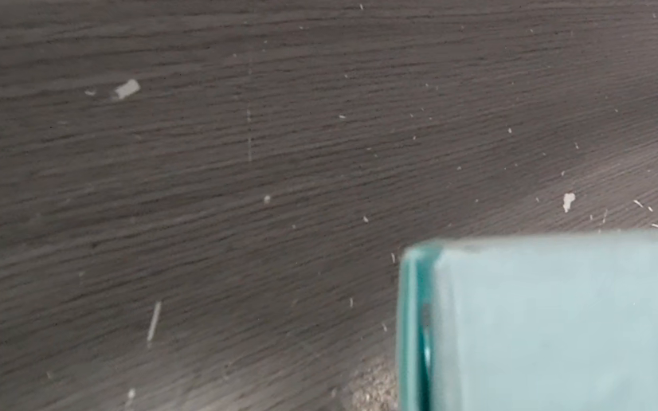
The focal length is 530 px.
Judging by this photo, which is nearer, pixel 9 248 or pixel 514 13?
pixel 9 248

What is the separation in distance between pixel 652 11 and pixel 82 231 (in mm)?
322

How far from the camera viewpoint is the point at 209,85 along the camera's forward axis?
0.160m

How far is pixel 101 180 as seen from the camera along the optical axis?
14.6cm

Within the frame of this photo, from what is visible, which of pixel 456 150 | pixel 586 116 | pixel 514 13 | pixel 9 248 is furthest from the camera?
pixel 586 116

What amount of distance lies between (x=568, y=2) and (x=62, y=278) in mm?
242

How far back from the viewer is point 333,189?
0.179m

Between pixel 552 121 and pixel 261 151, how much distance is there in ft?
0.481

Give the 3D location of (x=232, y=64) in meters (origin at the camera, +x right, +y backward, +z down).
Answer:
(-0.027, -0.163, -0.040)

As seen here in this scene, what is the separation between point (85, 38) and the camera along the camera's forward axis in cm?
14.5

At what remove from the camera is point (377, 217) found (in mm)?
187

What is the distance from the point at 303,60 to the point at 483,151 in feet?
0.280

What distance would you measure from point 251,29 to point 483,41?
4.12 inches

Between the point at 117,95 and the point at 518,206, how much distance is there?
0.158m

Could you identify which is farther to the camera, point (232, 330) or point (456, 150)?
point (456, 150)

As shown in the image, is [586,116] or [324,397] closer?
[324,397]

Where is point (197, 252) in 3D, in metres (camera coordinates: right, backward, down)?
(-0.034, -0.157, 0.011)

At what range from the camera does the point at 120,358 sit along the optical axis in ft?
0.484

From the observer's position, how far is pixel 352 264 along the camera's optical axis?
0.181 meters

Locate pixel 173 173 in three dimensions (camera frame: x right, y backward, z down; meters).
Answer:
(-0.040, -0.154, -0.009)

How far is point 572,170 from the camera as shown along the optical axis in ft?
0.802

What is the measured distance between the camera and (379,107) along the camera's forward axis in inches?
7.43

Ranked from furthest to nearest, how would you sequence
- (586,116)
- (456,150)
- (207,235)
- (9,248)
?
(586,116) > (456,150) > (207,235) > (9,248)
